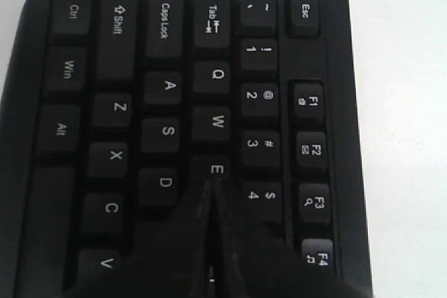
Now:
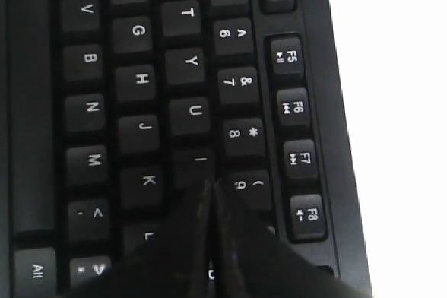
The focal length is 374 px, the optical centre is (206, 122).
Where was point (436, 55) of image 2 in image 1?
out of view
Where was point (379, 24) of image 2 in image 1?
[421, 288]
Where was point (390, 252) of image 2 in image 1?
out of view
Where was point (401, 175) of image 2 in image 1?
out of view
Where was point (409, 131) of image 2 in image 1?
out of view
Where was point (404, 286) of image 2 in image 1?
out of view
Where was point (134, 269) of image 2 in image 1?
on the gripper
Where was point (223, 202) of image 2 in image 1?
on the gripper
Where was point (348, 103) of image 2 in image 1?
out of view
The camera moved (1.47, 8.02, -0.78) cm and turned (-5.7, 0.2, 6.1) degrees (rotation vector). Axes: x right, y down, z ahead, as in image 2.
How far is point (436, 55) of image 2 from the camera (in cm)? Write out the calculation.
Same point in image 1: out of view, so can't triangulate
Estimated depth ≈ 15.5 cm
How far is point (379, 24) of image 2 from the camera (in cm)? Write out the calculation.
Same point in image 1: (421, 288)
Lens distortion: small
Corrected for the turn = (421, 288) rotated by (5.7, -0.2, -6.1) degrees = (426, 223)
Disparity in y = 223 − 24 = 199 px
Pixels from centre = 223 − 122 = 101 px
Depth = (focal length × move down − pixels from centre × move ahead) / disparity = (374 × 8.02 − 101 × (-0.78)) / 199 = (2999.48 − (-78.78)) / 199 = 3078.26 / 199 = 15.5 cm
